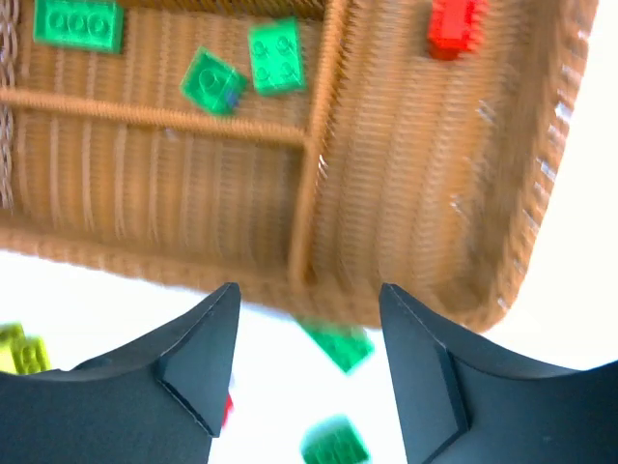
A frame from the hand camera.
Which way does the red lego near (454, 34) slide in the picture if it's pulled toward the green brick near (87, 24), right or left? left
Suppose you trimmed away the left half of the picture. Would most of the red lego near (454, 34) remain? yes
